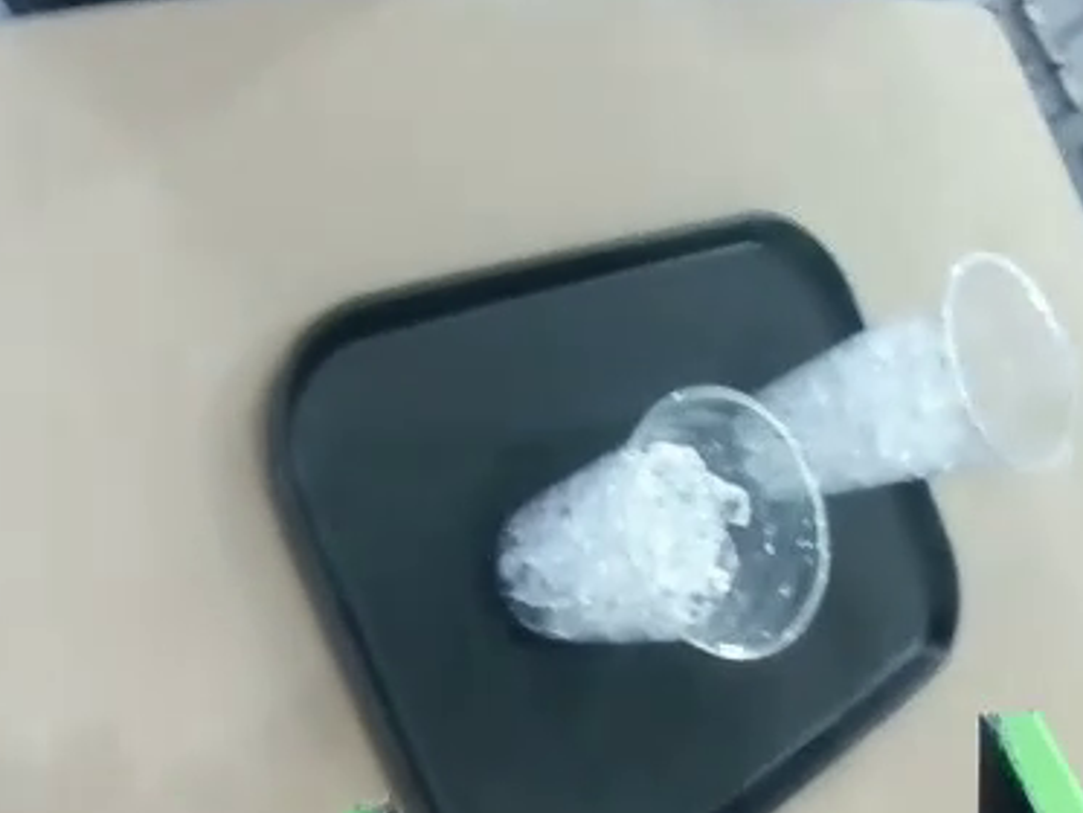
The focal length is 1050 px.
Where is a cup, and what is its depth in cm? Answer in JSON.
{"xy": [686, 538], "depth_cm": 36.8}
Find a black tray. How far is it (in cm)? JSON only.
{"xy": [570, 779], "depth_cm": 40.6}
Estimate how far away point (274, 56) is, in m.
0.402
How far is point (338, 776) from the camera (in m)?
0.348
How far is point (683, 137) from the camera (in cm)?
53.7
